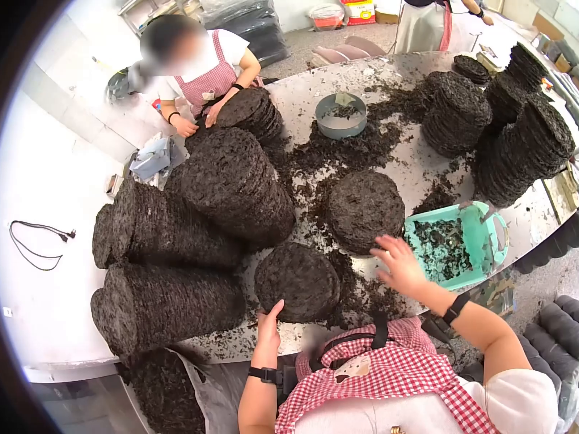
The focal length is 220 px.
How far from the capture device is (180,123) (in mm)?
883

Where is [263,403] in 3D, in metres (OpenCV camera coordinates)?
(-0.075, 0.376, 0.334)

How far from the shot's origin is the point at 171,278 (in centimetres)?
45.9

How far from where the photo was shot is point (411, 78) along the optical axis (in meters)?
0.77

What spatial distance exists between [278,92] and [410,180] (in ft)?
2.34

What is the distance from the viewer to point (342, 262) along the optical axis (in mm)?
662

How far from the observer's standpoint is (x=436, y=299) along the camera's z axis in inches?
13.50

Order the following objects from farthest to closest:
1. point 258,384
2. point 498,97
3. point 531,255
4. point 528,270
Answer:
point 528,270, point 531,255, point 498,97, point 258,384

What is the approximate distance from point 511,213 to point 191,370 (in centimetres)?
133.6

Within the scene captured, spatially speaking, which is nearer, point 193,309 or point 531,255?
point 193,309

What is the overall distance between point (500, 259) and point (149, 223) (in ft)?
2.98

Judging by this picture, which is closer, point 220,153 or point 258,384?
point 258,384

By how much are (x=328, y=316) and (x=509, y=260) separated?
0.69 meters

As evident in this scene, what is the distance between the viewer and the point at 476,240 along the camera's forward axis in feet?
1.64

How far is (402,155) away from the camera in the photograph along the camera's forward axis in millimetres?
706

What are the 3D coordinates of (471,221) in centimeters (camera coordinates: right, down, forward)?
(55.6, 1.0, 51.7)

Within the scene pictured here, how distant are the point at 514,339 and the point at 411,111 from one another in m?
0.85

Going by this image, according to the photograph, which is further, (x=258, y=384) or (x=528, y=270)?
(x=528, y=270)

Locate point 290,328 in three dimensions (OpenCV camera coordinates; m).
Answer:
(-0.007, 0.357, 0.654)

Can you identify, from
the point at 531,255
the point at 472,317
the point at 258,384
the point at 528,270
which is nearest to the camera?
the point at 472,317

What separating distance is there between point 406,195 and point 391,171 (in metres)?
0.10

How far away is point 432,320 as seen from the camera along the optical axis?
1.088ft

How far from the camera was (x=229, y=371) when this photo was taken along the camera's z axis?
769 mm
